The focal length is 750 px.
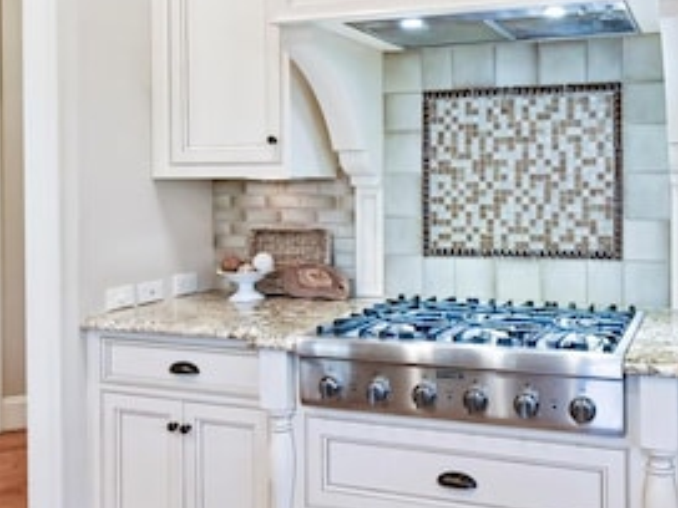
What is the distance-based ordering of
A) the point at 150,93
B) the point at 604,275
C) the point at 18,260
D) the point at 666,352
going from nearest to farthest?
the point at 666,352 → the point at 604,275 → the point at 150,93 → the point at 18,260

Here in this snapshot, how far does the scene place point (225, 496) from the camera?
2.54 metres

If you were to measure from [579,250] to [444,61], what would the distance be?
84 centimetres

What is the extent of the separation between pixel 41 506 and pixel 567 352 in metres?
1.82

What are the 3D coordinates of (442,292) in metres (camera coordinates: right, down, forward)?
(0.39, 0.14, 2.78)

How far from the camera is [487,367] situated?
198cm

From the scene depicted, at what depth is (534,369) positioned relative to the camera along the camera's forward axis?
75.2 inches

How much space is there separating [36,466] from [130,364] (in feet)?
1.42

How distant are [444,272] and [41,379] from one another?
135cm

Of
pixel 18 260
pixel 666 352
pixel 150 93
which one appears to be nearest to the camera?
pixel 666 352

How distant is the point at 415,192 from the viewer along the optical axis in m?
2.80

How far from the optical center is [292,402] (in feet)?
7.58

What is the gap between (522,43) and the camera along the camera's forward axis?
8.26 feet

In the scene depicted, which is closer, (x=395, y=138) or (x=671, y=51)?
(x=671, y=51)

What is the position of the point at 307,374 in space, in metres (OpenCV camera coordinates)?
(-0.07, 0.34, 2.26)

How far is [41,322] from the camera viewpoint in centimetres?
270

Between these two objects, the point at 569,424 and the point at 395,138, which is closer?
the point at 569,424

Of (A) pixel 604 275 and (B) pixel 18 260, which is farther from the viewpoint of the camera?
(B) pixel 18 260

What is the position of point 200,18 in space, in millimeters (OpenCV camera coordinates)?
(-475, -855, 2802)

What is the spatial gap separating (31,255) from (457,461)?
1.54 meters

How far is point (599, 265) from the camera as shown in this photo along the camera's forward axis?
8.10ft

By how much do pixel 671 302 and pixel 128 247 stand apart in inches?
74.7

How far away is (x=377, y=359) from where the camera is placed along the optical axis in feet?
7.01
